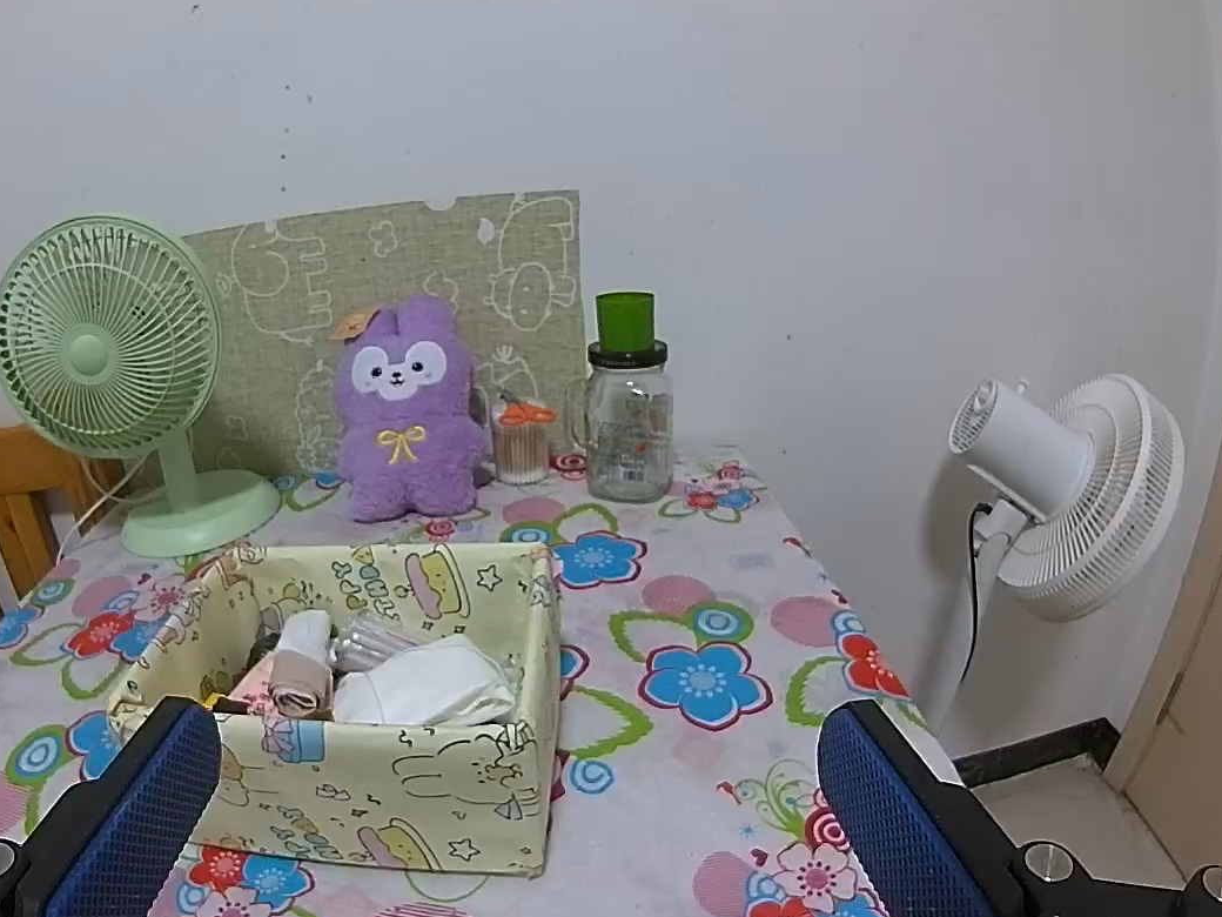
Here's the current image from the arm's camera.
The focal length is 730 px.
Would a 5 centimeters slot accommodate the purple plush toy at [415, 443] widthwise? No.
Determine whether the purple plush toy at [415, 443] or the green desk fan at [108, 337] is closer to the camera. The nearer one is the green desk fan.
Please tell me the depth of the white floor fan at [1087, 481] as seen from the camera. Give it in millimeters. About 580 millimeters.
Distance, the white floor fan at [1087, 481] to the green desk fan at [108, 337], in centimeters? approx 93 centimeters
